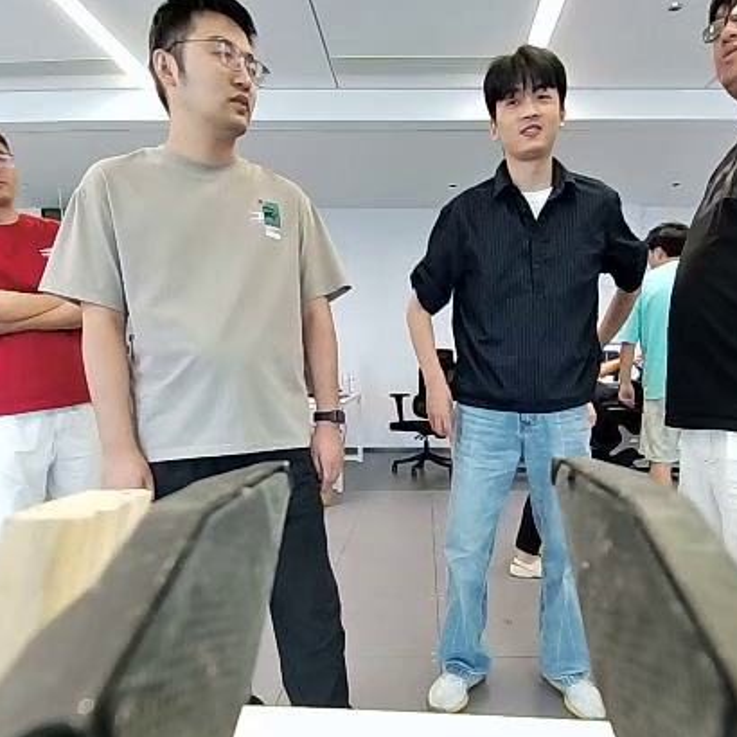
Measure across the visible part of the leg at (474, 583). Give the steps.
Physical span ≈ 76.8 cm
Opposite edges: (466, 681), (491, 409)
Apparent span = √((491 − 466)² + (681 − 409)²) = 273 px
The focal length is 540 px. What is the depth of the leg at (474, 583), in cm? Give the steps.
Distance = focal length × physical span ÷ apparent span = 540 × 76.8 ÷ 273 = 151.9 cm
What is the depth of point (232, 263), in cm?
98.9
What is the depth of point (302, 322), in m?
1.123
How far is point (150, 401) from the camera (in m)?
0.973
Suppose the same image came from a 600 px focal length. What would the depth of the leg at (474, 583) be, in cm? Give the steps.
Distance = focal length × physical span ÷ apparent span = 600 × 76.8 ÷ 273 = 168.8 cm
